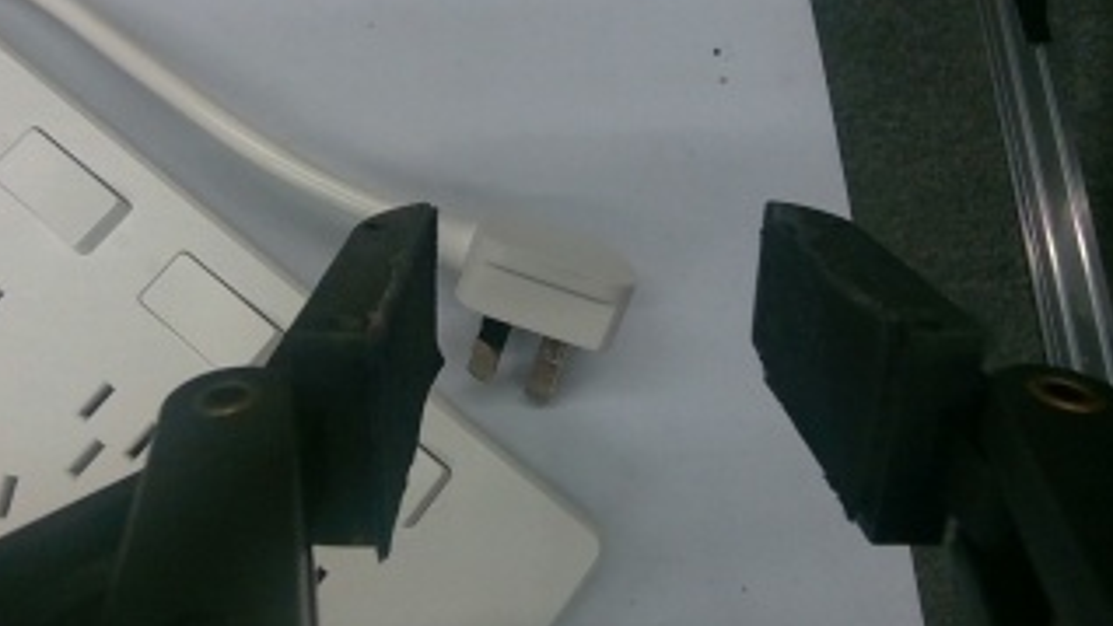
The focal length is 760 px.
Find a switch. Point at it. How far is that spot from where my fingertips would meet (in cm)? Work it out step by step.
Where the fingertips would meet: at (590, 260), depth ≈ 11.2 cm
Switch: at (54, 187), depth ≈ 16.0 cm
Ahead = object depth - fingertip depth = 16.0 - 11.2 = 4.8 cm
Right of the fingertips ≈ -11.0 cm
Down from the fingertips ≈ -1.3 cm
Straight-line distance = √(ahead² + right² + down²) = √(4.8² + (-11.0)² + (-1.3)²) = 12.1 cm
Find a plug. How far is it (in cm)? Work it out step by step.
Pixel: (544, 285)
Edge pixels: (460, 280), (611, 336)
Apparent span = √((611 - 460)² + (336 - 280)²) = 161 px
Physical span ≈ 3.3 cm
Depth = focal length × physical span / apparent span = 760 × 3.3 / 161 = 15.6 cm
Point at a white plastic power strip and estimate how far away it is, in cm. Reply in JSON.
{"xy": [22, 288], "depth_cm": 15.5}
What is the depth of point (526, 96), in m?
0.200
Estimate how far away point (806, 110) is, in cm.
20.6
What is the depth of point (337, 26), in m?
0.201
